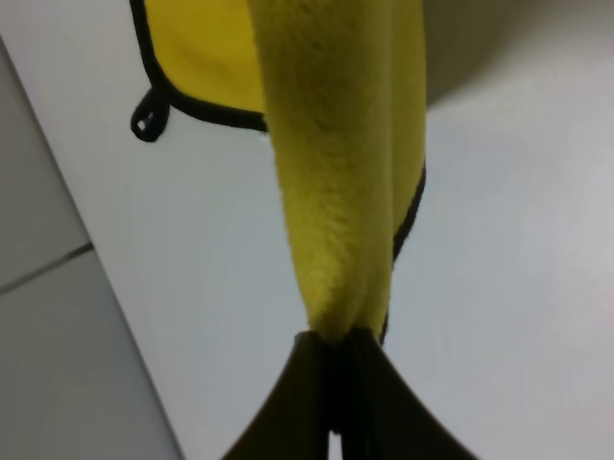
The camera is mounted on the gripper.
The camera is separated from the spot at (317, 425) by 8.8 centimetres.
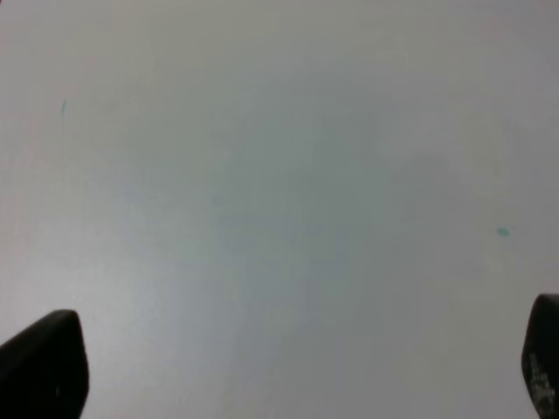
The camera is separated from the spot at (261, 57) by 44.3 centimetres.
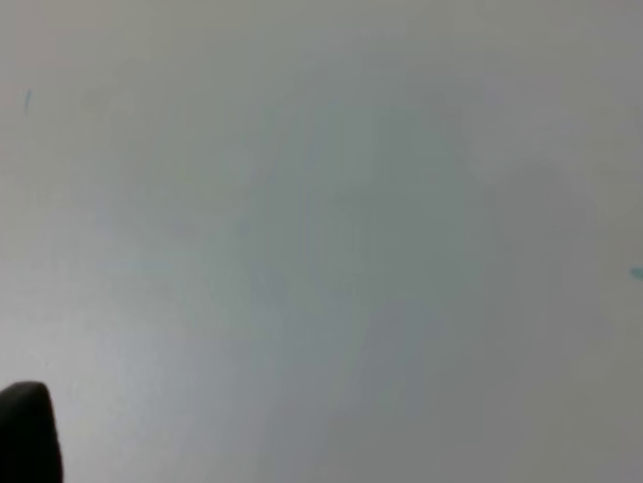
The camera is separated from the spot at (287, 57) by 43.7 centimetres.
